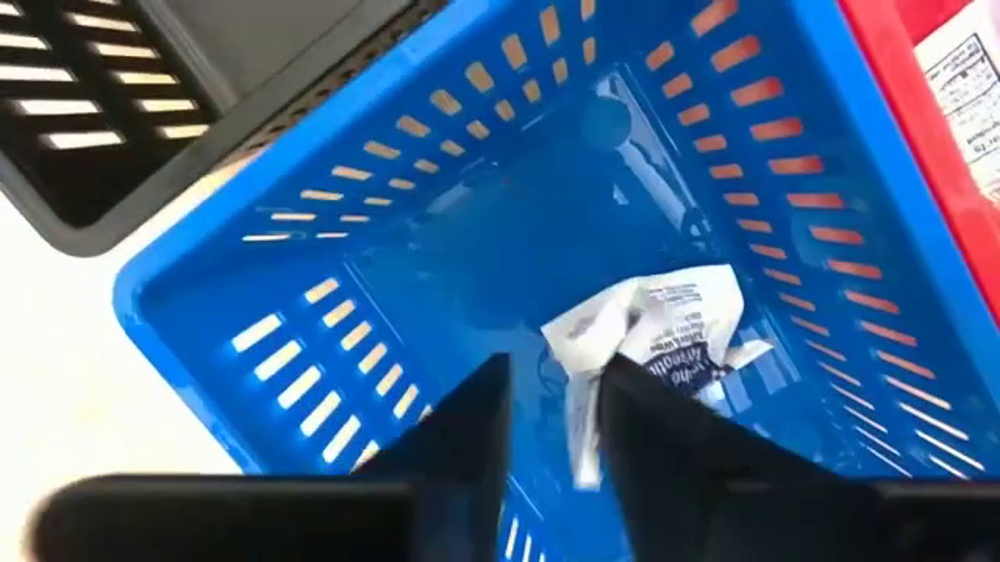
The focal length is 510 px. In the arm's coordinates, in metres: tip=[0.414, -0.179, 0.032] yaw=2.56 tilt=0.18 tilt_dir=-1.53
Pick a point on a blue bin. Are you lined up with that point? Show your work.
Blue bin: at (391, 267)
Where the gripper would land: (558, 343)
Gap right in the picture ≈ -0.045 m
Gap up in the picture ≈ 0.017 m
Picture right, in the arm's axes = (cos(yaw), sin(yaw)) = (cos(2.56), sin(2.56)) = (-0.836, 0.549)
Picture up, in the arm's axes = (-sin(yaw), cos(yaw)) = (-0.549, -0.836)
Move = gap right × picture right + gap up × picture up = -0.045 × (-0.836, 0.549) + 0.017 × (-0.549, -0.836) = (0.028, -0.039) m
New position = tip + move = (0.414, -0.179) + (0.028, -0.039) = (0.442, -0.218) m
Length of the move = √(0.028² + (-0.039)²) = 0.048 m
Lined up (within 0.02 m)? 0.048 ≥ 0.02, so no
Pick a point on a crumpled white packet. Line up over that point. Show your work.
Crumpled white packet: at (664, 327)
Where the gripper would land: (558, 343)
Gap right in the picture ≈ 0.026 m
Gap up in the picture ≈ 0.005 m
Picture right, in the arm's axes = (cos(yaw), sin(yaw)) = (cos(2.56), sin(2.56)) = (-0.836, 0.549)
Picture up, in the arm's axes = (-sin(yaw), cos(yaw)) = (-0.549, -0.836)
Move = gap right × picture right + gap up × picture up = 0.026 × (-0.836, 0.549) + 0.005 × (-0.549, -0.836) = (-0.024, 0.010) m
New position = tip + move = (0.414, -0.179) + (-0.024, 0.010) = (0.390, -0.169) m
Length of the move = √((-0.024)² + 0.010²) = 0.026 m
Already lined up (within 0.02 m)? 0.026 ≥ 0.02, so no
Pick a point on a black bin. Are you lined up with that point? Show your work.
Black bin: at (94, 108)
Where the gripper would land: (558, 343)
Gap right in the picture ≈ -0.091 m
Gap up in the picture ≈ 0.054 m
Picture right, in the arm's axes = (cos(yaw), sin(yaw)) = (cos(2.56), sin(2.56)) = (-0.836, 0.549)
Picture up, in the arm's axes = (-sin(yaw), cos(yaw)) = (-0.549, -0.836)
Move = gap right × picture right + gap up × picture up = -0.091 × (-0.836, 0.549) + 0.054 × (-0.549, -0.836) = (0.046, -0.095) m
New position = tip + move = (0.414, -0.179) + (0.046, -0.095) = (0.460, -0.274) m
Length of the move = √(0.046² + (-0.095)²) = 0.106 m
Lined up (within 0.02 m)? 0.106 ≥ 0.02, so no
